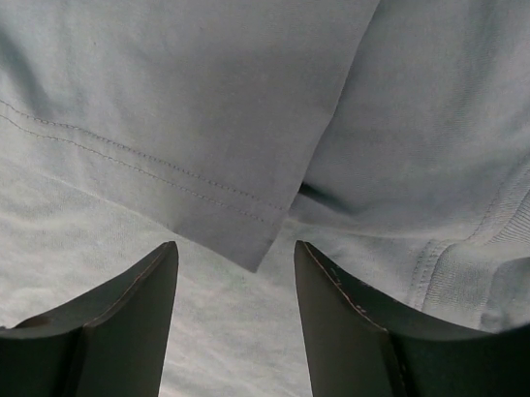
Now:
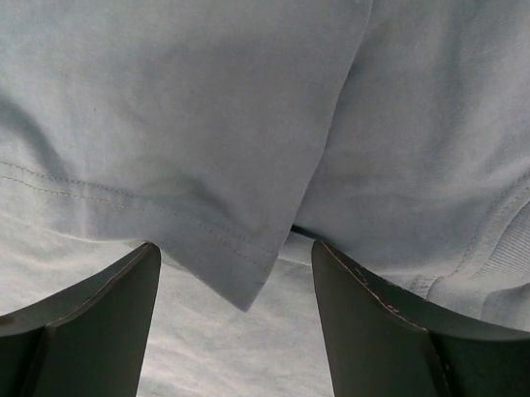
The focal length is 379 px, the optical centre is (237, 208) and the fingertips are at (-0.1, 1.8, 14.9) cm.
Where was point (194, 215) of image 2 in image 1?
[195, 169]
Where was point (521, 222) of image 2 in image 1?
out of view
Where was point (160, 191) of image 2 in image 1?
[160, 141]
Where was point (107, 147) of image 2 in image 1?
[103, 89]
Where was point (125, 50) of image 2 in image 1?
out of view
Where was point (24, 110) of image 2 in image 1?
[13, 41]
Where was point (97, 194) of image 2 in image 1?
[88, 143]
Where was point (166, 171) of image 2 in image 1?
[168, 119]
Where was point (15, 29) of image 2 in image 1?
out of view
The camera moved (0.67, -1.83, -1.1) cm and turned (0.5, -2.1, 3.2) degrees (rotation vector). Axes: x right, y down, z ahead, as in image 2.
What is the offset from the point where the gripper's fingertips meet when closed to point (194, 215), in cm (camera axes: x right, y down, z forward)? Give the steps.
Match in image 1: (195, 169)
Lens distortion: small
Without the rotation = (195, 169) rotated by (-0.5, 2.1, -3.2) degrees = (207, 174)
Parallax in y = 174 - 215 = -41 px
Pixels from centre = 174 - 208 = -34 px
Depth = (focal length * move down - pixels from centre * move ahead) / parallax = (379 * (-1.83) - (-34) * (-1.1)) / (-41) = (-693.57 - 37.4) / (-41) = -730.97 / (-41) = 17.8 cm
Right of the camera = (x - centre x) * depth / focal length = (194 - 237) * 17.8 / 379 = -2.0 cm
Down from the camera = (y - centre y) * depth / focal length = (215 - 208) * 17.8 / 379 = 0.3 cm
Offset = (right, down, depth) - fingertips = (-2.0, 0.3, 17.8) - (-0.1, 1.8, 14.9) = (-1.9, -1.5, 2.9) cm
Between the fingers? no
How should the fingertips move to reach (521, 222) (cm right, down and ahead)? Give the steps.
Match in image 1: out of view, so can't triangulate
Estimated depth ~ 14.1 cm
Right of the camera = (x - centre x) * depth / focal length = (521 - 237) * 14.1 / 379 = 10.6 cm
Down from the camera = (y - centre y) * depth / focal length = (222 - 208) * 14.1 / 379 = 0.5 cm
Offset = (right, down, depth) - fingertips = (10.6, 0.5, 14.1) - (-0.1, 1.8, 14.9) = (10.7, -1.3, -0.8) cm
Between the fingers? no
